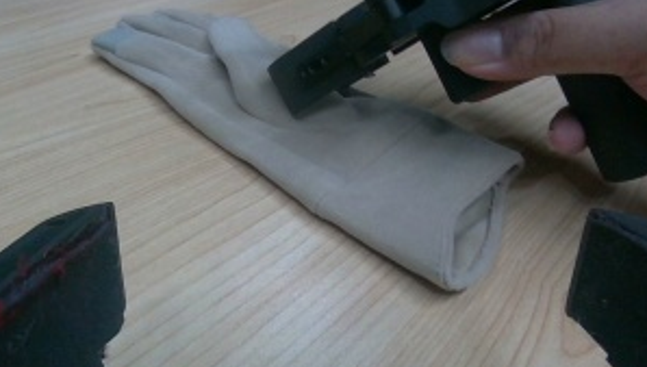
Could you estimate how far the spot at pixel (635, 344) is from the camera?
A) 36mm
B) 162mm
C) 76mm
C
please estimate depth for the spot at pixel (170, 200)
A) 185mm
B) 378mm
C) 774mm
A
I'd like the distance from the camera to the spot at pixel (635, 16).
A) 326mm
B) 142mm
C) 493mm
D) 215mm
B
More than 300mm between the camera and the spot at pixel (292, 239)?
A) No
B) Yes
A
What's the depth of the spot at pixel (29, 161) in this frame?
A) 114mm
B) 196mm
B
